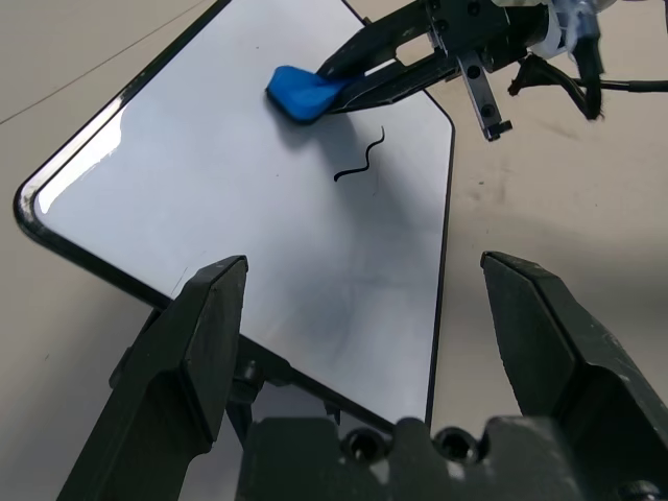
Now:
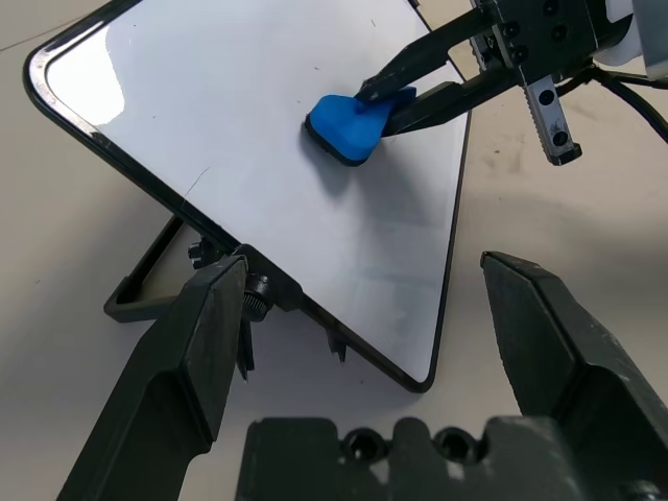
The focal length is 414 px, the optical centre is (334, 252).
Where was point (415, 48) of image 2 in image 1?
moved
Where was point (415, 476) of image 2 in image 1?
on the gripper
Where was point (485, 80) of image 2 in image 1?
moved
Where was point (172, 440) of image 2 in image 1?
on the gripper
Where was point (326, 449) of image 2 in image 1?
on the gripper
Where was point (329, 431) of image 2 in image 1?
on the gripper
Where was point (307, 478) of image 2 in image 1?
on the gripper
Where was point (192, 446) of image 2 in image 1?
on the gripper
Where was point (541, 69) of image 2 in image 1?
moved
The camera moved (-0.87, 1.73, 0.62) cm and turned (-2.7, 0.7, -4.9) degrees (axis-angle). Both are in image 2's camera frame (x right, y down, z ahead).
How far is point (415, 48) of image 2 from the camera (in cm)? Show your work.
In image 1: it moved, so can't triangulate
Depth by eye ≈ 17.7 cm
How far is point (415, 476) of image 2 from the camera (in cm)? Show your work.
In image 1: it moves with the camera, so can't triangulate
Depth by eye ≈ 5.4 cm
